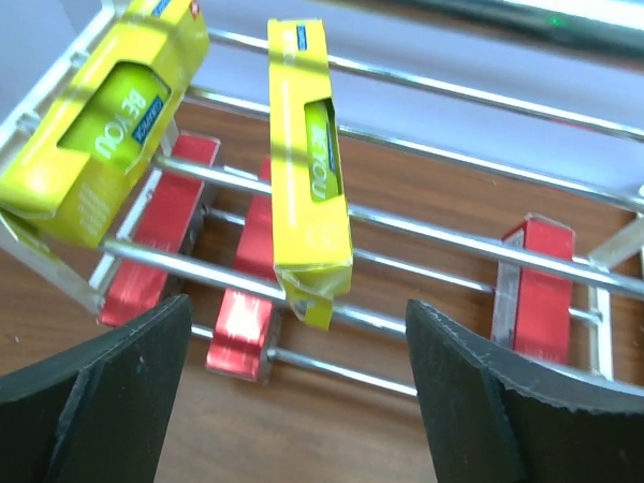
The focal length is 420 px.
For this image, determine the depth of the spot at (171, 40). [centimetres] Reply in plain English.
From where the picture was taken, the spot at (171, 40) is about 23.3 cm away.
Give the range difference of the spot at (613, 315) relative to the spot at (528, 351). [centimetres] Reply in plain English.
Taking the spot at (528, 351) as the reference, the spot at (613, 315) is farther away by 10.0 cm.
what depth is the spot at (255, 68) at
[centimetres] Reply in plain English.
The spot at (255, 68) is at a depth of 49.1 cm.
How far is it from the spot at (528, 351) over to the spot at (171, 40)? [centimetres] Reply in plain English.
The distance of the spot at (528, 351) from the spot at (171, 40) is about 32.0 cm.
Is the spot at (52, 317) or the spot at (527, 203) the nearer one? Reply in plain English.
In this photo, of the spot at (52, 317) and the spot at (527, 203), the one closer to the camera is the spot at (52, 317).
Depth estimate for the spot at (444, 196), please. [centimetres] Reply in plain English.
Relative to the camera, the spot at (444, 196) sits at a depth of 46.9 cm.
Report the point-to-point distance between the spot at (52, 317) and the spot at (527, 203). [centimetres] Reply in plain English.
As the crow flies, the spot at (52, 317) to the spot at (527, 203) is 50.4 cm.
